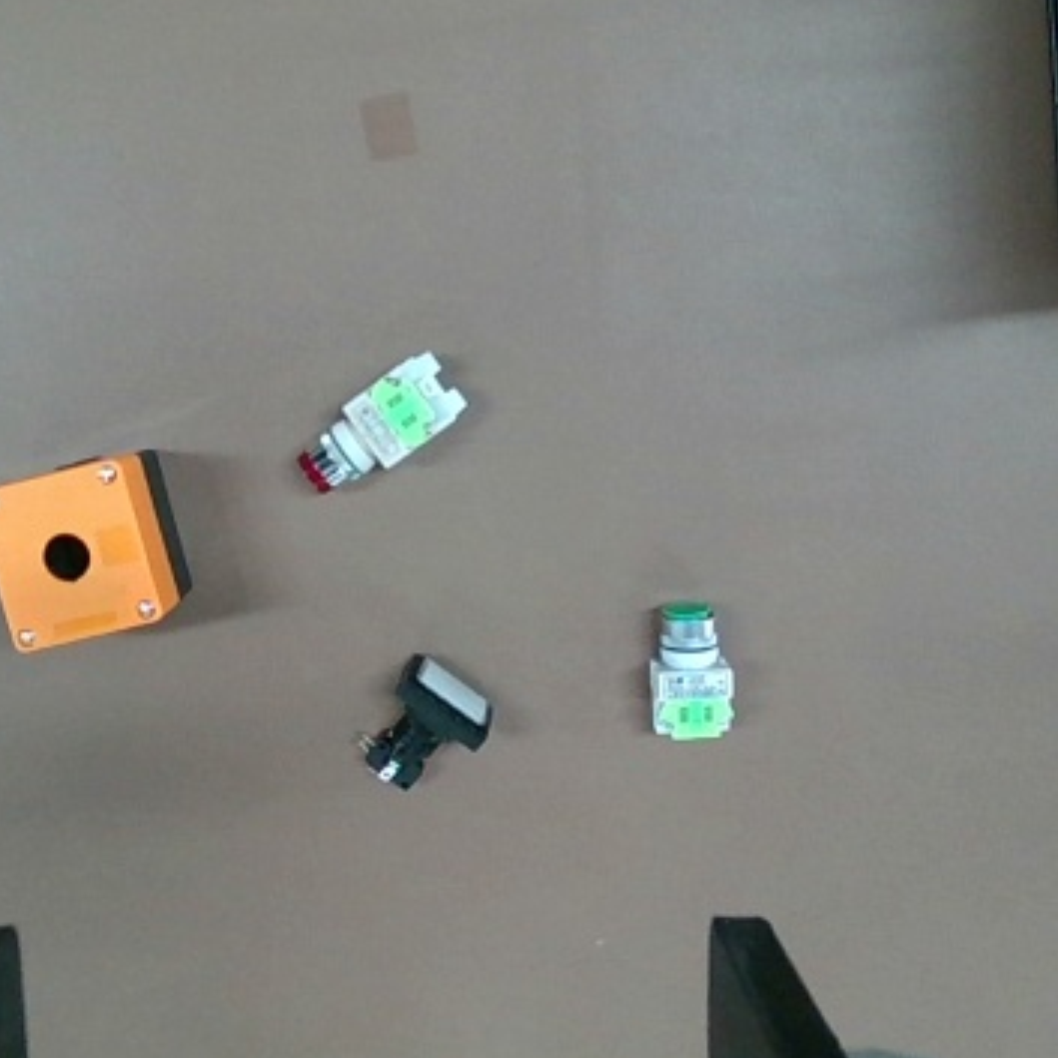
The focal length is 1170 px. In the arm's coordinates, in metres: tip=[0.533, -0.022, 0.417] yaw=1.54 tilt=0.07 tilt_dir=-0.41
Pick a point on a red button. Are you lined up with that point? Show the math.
Red button: at (382, 427)
Where the gripper would land: (447, 501)
Error right in the image ≈ -0.030 m
Error up in the image ≈ 0.040 m
Image right, in the arm's axes = (cos(yaw), sin(yaw)) = (cos(1.54), sin(1.54)) = (0.031, 1.000)
Image up, in the arm's axes = (-sin(yaw), cos(yaw)) = (-1.000, 0.031)
Move = error right · image right + error up · image up = -0.030 · (0.031, 1.000) + 0.040 · (-1.000, 0.031) = (-0.041, -0.029) m
Target = tip + move = (0.533, -0.022) + (-0.041, -0.029) = (0.492, -0.051) m
Distance to move = √((-0.041)² + (-0.029)²) = 0.050 m
Lined up (within 0.02 m)? 0.050 ≥ 0.02, so no
